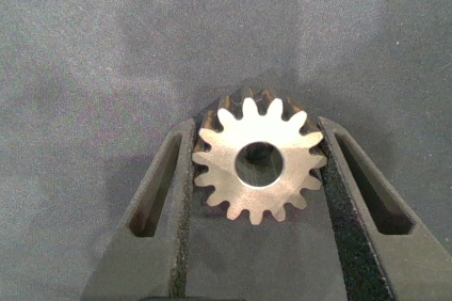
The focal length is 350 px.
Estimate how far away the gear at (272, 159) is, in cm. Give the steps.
Physical span ≈ 3.7 cm
Endpoints: (199, 142), (312, 169)
Span in pixels = √((312 - 199)² + (169 - 142)²) = 116 px
Distance from the camera = focal length · physical span / span in pixels = 350 · 3.7 / 116 = 11.2 cm
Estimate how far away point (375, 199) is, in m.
0.09
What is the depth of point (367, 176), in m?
0.09
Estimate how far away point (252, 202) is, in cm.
11.3
